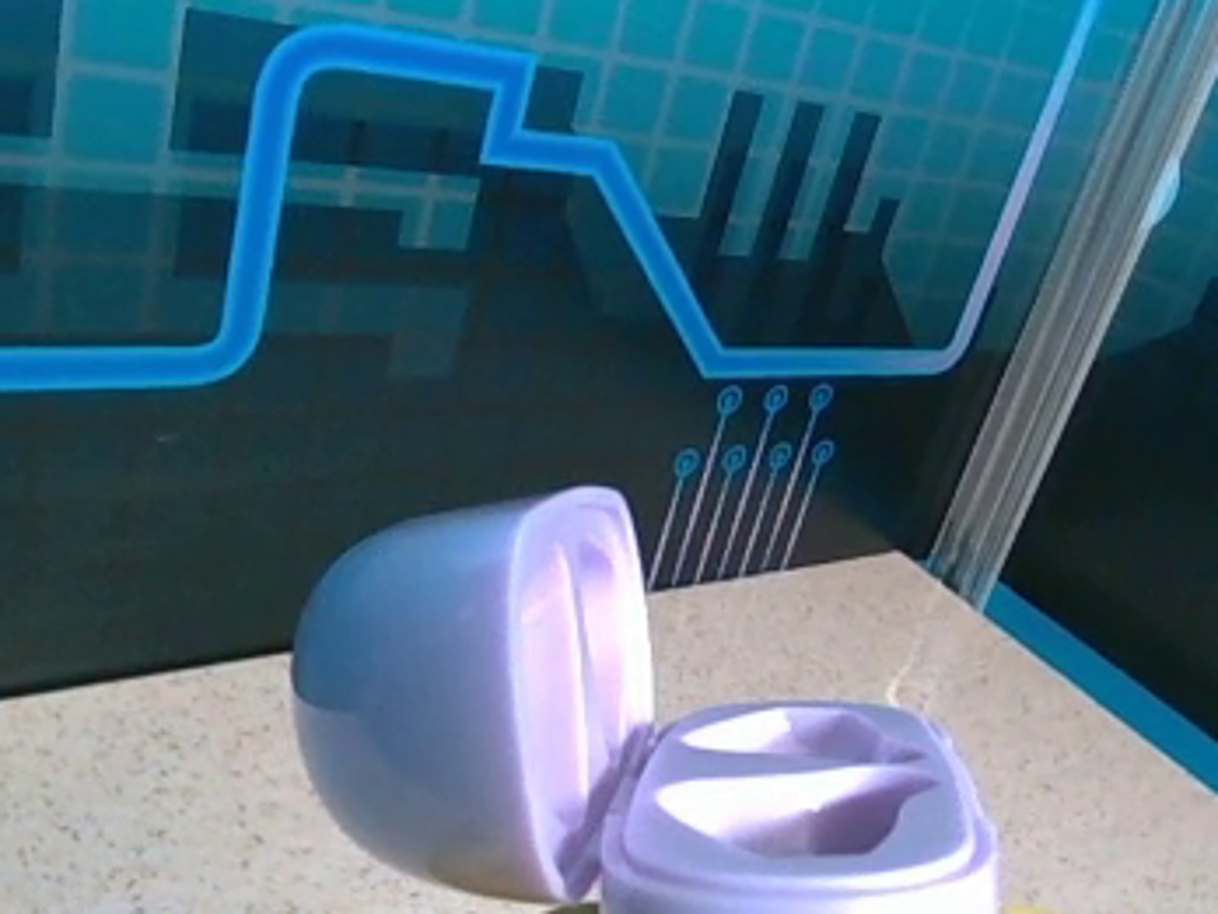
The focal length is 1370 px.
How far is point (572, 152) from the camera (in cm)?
62.2
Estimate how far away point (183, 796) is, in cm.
54.9
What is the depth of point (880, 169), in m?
0.758
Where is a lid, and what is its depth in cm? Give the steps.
Pixel: (474, 674)
Opposite edges: (455, 515), (495, 895)
Size in the image = √((495 − 455)² + (895 − 515)²) = 382 px
Physical size ≈ 2.2 cm
Depth = focal length × physical size ÷ size in the image = 1370 × 2.2 ÷ 382 = 7.9 cm
